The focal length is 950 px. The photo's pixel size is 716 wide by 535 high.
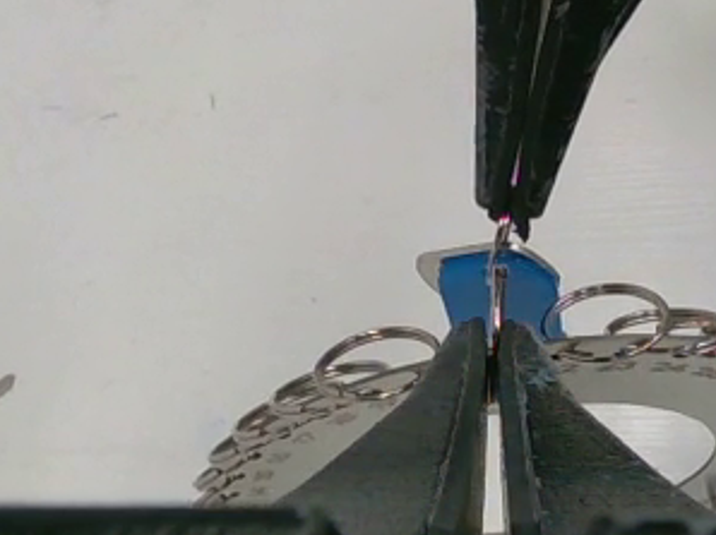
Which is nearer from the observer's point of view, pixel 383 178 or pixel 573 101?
pixel 573 101

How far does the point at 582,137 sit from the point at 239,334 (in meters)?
0.216

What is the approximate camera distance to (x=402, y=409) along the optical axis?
0.107 m

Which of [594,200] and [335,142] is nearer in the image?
[594,200]

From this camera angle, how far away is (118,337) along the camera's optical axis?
0.539 metres

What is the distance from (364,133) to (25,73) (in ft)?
0.810

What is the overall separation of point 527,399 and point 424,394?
0.012 meters

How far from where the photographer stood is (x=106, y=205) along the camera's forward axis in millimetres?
583

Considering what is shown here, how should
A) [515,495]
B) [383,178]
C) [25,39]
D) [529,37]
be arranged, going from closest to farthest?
[515,495]
[529,37]
[383,178]
[25,39]

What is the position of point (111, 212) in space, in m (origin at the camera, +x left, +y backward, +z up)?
(0.142, -0.581, 0.033)

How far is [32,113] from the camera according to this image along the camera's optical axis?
0.635 metres

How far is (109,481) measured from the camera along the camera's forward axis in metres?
0.500

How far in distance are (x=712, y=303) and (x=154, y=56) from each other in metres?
0.386

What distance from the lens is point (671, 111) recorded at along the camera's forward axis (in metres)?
0.506

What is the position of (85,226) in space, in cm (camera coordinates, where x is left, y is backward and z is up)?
(15.7, -58.1, 2.4)

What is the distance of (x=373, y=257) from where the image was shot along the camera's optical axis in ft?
1.692

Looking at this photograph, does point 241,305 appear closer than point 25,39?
Yes

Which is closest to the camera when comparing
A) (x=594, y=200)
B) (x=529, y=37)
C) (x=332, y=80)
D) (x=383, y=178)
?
(x=529, y=37)

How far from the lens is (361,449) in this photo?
0.315 feet

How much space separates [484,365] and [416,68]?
46.0 cm

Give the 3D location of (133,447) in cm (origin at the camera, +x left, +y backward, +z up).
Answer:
(11.2, -50.5, -9.1)

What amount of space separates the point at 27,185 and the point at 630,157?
364 millimetres

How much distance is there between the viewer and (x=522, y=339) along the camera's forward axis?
0.438 ft
